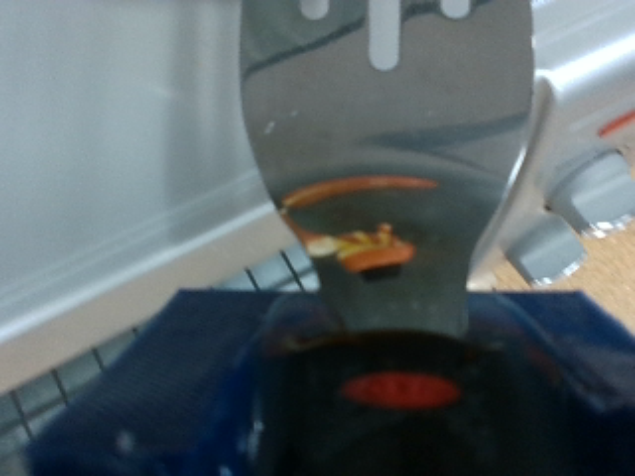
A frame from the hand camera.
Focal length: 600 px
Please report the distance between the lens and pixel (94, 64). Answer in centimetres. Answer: 16.9 centimetres
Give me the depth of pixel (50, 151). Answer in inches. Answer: 6.3 inches
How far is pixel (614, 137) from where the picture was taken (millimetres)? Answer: 234 millimetres
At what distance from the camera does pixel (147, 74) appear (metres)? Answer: 0.170 metres
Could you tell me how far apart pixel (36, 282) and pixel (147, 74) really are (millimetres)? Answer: 63 millimetres
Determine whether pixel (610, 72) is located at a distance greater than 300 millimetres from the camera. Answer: no
